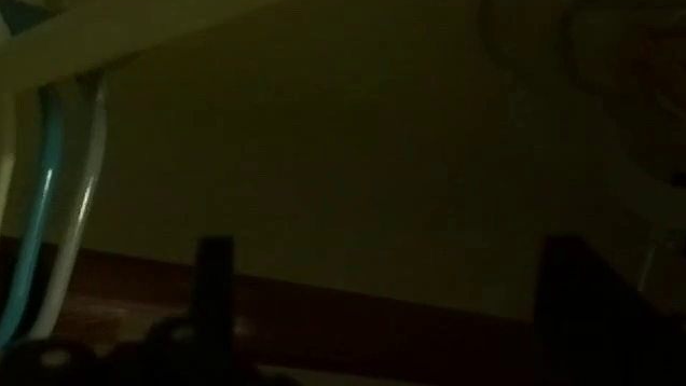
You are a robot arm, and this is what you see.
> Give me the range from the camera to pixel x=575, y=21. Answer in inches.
I'd estimate 24.3 inches.
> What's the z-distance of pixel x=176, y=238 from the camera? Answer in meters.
Around 0.555 meters.
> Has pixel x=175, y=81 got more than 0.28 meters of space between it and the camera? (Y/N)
Y
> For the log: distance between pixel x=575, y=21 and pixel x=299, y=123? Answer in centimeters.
Roughly 22.4 centimeters.
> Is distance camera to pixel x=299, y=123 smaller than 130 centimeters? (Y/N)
Y
